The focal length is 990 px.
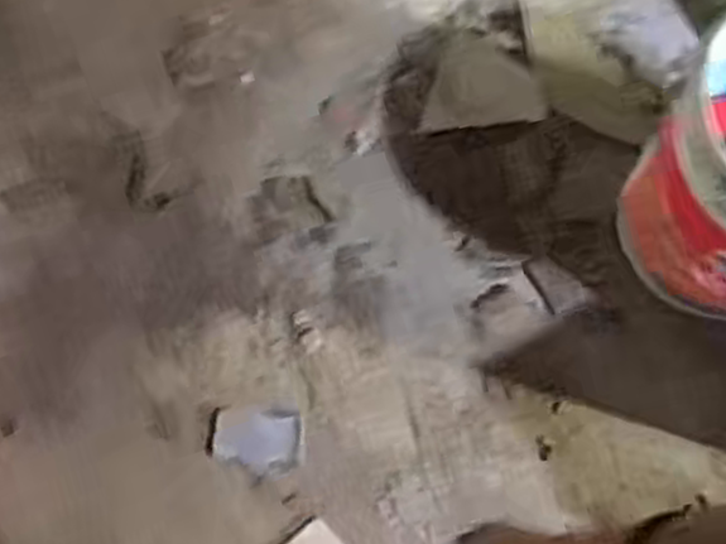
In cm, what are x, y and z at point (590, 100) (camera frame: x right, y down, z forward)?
(33.3, -25.2, 147.7)

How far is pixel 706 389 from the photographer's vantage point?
53.76 inches

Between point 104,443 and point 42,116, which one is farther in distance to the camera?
point 42,116

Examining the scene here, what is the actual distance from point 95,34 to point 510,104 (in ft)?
2.083

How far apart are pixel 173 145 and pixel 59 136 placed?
0.563ft

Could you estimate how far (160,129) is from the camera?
4.744 feet

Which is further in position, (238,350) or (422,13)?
(422,13)

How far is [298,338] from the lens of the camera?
135.8 centimetres

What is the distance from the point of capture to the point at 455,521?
1265 millimetres

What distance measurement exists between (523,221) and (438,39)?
0.321 m

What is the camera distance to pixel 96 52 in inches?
58.63

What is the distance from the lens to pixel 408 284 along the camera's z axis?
1.408 metres

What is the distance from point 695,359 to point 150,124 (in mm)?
844

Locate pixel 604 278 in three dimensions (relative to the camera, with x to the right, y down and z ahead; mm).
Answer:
(338, 10, 1398)

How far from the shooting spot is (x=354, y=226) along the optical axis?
1.435 metres

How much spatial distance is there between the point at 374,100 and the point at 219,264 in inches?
13.51

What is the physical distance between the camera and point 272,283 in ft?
4.551

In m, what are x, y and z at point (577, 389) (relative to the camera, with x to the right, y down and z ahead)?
(0.294, 0.162, 1.360)

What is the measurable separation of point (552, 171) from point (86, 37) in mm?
726

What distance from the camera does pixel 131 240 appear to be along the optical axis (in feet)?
4.608
